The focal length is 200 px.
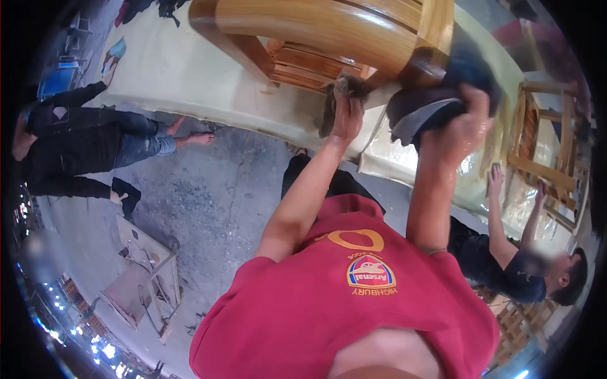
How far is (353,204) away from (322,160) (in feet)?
0.643

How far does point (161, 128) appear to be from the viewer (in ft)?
3.628

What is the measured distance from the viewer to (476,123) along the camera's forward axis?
12.7cm

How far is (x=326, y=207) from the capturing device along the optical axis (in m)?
0.511

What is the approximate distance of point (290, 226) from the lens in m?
0.341

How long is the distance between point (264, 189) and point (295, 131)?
948 millimetres

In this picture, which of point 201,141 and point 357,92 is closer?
point 357,92

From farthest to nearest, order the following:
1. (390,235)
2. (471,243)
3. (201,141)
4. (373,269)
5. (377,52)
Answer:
(201,141), (471,243), (390,235), (373,269), (377,52)

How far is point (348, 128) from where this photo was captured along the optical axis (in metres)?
0.386

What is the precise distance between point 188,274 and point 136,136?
184.5 centimetres

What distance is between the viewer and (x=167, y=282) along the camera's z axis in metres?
1.653

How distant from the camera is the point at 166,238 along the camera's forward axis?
167.6 cm

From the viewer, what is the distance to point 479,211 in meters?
0.721

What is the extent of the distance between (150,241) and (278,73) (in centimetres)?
219.6

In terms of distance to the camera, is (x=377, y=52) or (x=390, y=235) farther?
(x=390, y=235)

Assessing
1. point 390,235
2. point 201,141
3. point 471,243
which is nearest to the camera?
point 390,235

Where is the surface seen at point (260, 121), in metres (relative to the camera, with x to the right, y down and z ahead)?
(-0.159, -0.233, 0.611)

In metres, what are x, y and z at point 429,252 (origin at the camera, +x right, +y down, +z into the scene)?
(0.213, 0.108, 0.281)

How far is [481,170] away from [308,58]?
803 mm

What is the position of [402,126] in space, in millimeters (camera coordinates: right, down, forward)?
(109, -76, 199)

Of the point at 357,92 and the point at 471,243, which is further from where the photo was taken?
the point at 471,243

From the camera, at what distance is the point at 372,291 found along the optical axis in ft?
0.612

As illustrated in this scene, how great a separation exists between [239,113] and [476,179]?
974 mm
